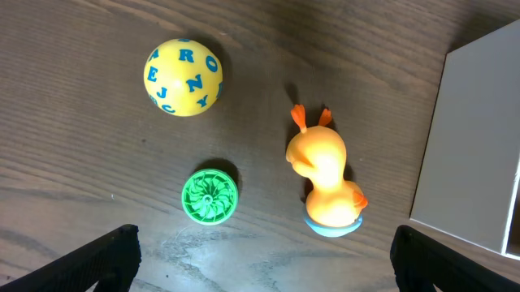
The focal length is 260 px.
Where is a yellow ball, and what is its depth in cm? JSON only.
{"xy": [183, 68], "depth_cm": 20.2}
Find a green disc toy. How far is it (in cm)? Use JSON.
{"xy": [210, 191], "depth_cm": 24.0}
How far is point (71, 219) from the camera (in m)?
0.255
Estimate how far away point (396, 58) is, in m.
0.283
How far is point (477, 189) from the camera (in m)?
0.207
